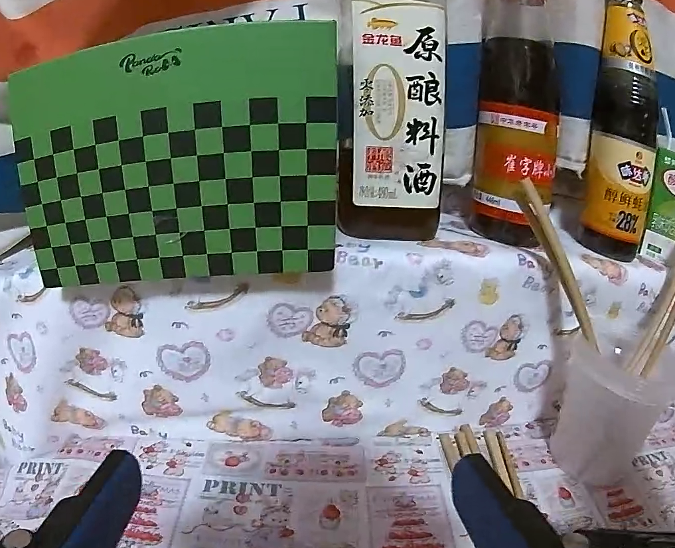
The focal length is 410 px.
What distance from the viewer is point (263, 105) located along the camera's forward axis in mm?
184

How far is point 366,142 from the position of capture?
25.3 centimetres

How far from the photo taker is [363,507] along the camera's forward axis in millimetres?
236

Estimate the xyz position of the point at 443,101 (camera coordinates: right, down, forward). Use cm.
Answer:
(7.0, -11.5, 24.7)

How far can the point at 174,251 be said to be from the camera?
0.208 metres

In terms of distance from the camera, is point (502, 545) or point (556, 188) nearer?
point (502, 545)

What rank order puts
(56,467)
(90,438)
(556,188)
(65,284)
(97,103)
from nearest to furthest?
1. (97,103)
2. (65,284)
3. (56,467)
4. (90,438)
5. (556,188)

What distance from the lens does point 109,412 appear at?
0.867 feet

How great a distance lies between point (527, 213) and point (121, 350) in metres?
0.294

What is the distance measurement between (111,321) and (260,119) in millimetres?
163

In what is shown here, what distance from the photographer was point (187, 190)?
0.196 meters

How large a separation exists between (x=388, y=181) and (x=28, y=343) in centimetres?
28.0

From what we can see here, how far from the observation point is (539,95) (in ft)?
0.814

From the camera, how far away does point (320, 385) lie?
0.921 ft

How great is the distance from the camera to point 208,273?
21.6 centimetres

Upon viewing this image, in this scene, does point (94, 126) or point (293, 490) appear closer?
point (94, 126)

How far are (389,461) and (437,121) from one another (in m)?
0.241

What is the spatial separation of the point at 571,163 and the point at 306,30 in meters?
0.252

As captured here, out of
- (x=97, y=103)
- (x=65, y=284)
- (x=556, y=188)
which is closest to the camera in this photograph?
(x=97, y=103)

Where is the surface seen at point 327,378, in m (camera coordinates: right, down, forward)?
(-0.007, 0.073, 0.280)

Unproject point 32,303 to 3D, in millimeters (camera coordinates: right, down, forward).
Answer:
(-208, 12, 224)

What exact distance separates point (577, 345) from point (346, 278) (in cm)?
17.9

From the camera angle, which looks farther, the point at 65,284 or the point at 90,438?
the point at 90,438
